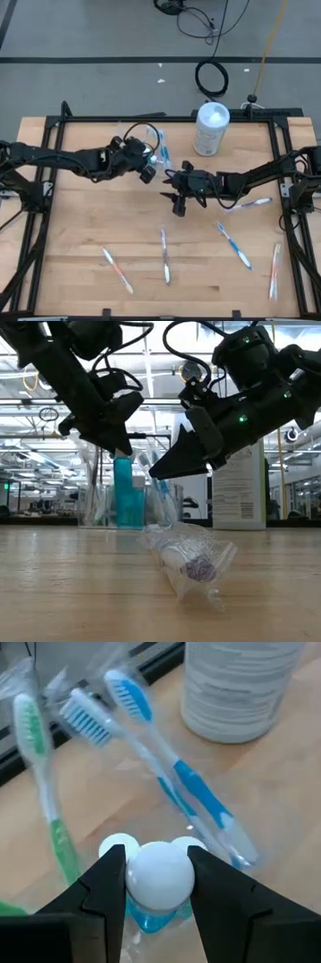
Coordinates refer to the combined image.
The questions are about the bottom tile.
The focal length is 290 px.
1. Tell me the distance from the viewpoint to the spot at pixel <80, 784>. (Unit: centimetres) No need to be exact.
29
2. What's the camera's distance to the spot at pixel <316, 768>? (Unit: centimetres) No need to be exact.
30
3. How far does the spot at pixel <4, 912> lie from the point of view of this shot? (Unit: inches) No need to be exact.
8
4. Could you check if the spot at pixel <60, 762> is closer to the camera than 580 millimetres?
Yes
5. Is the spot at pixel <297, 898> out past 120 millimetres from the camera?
Yes
